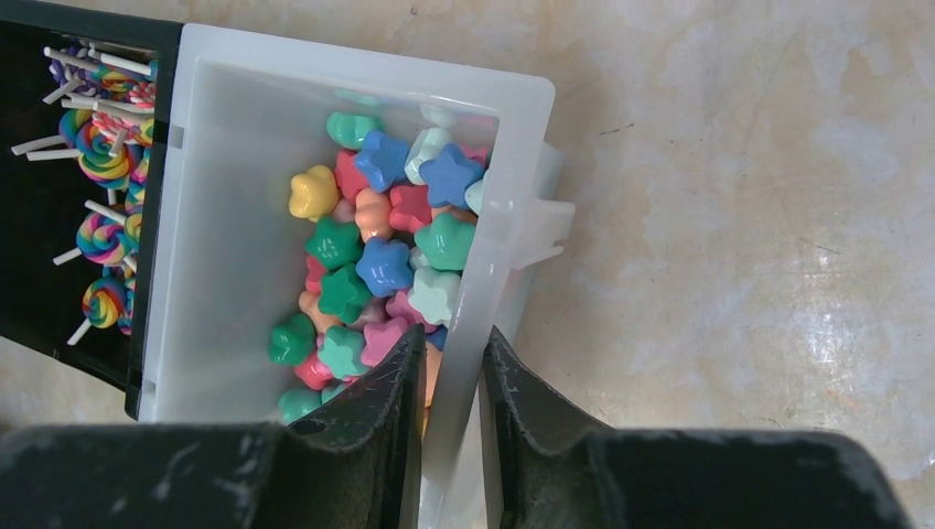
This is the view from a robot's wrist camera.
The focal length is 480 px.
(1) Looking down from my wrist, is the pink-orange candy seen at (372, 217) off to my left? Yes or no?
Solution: yes
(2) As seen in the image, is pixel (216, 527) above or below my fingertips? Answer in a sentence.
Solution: Pixel (216, 527) appears below the fingertips in the image.
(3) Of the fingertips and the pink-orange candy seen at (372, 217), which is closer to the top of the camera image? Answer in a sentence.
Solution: The pink-orange candy seen at (372, 217) is nearer the top of the camera image than the fingertips.
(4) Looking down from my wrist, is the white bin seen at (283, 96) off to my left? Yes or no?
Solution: yes
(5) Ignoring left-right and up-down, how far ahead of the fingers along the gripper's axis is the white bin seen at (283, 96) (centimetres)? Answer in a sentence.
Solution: In the gripper's forward direction, the gap from the tips to the white bin seen at (283, 96) measures 8.4 centimetres.
